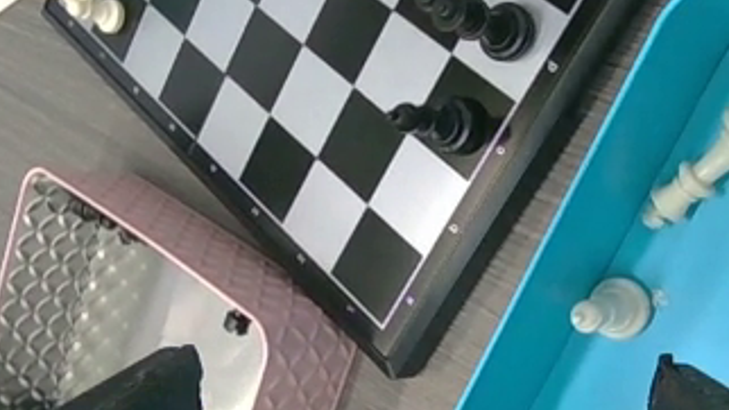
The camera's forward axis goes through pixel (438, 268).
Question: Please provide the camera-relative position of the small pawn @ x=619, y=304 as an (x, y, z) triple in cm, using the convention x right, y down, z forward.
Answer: 5.6, 1.1, 27.4

